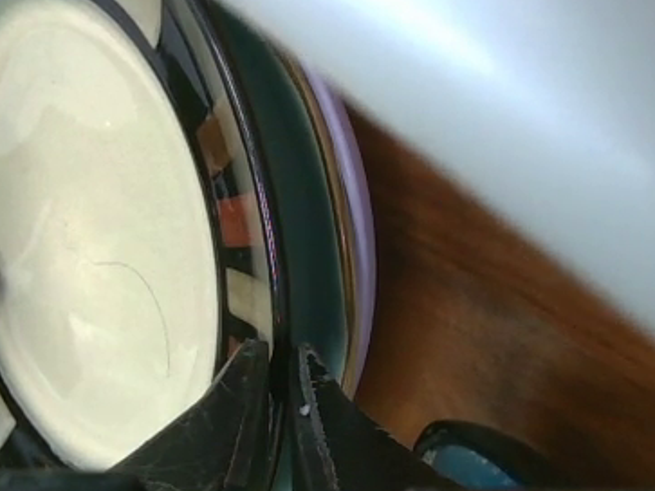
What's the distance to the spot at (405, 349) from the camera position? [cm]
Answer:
Its depth is about 20.1 centimeters.
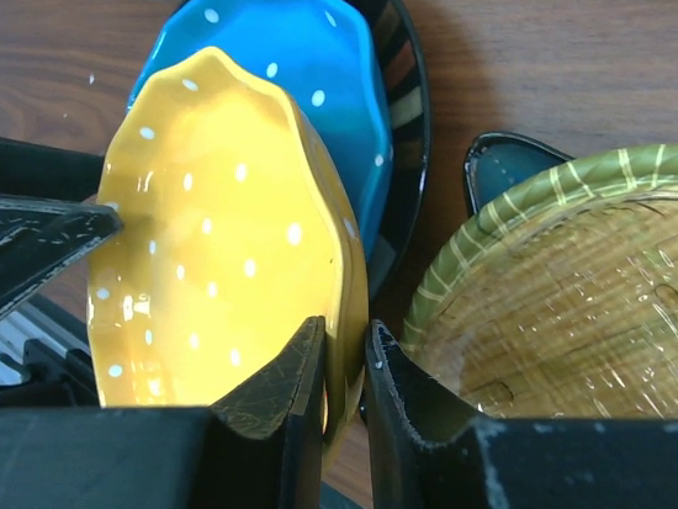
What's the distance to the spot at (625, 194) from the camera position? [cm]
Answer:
Its depth is about 14.9 centimeters.
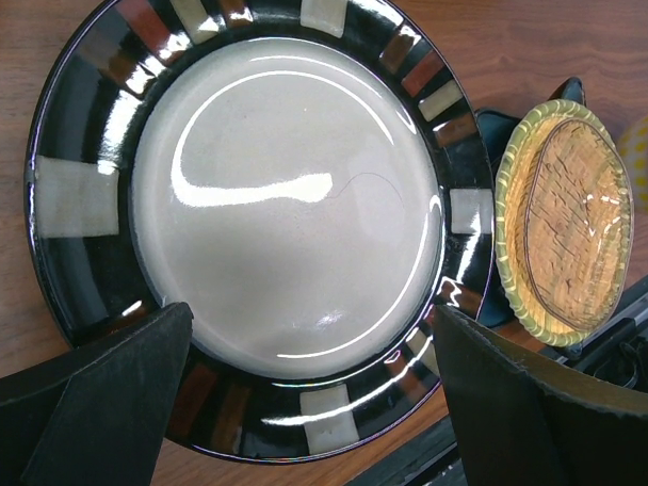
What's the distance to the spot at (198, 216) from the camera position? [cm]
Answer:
Its depth is about 17.3 centimeters.
